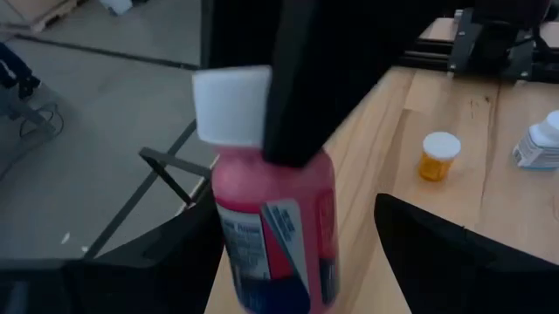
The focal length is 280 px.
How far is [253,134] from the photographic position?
0.07 metres

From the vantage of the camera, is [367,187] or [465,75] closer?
[367,187]

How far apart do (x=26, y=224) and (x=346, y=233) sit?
2068mm

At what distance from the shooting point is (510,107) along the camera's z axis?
470mm

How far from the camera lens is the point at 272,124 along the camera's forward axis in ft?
0.22

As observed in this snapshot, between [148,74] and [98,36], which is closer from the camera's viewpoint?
[148,74]

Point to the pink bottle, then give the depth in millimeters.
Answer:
(275,221), 79 millimeters

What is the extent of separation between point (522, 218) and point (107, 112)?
97.47 inches

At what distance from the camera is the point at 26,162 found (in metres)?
2.00

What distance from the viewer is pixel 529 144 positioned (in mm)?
379

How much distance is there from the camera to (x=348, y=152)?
0.48 meters

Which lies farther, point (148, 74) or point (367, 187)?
point (148, 74)

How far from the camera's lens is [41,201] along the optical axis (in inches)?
68.88

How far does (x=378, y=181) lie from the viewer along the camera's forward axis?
44.1 cm

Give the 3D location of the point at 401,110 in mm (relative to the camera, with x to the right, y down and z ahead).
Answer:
(218, -90, 513)

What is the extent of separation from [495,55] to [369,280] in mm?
457

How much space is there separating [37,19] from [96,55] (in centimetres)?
143.0

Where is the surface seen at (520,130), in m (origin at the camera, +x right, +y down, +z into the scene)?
(0.378, -0.047, 0.443)
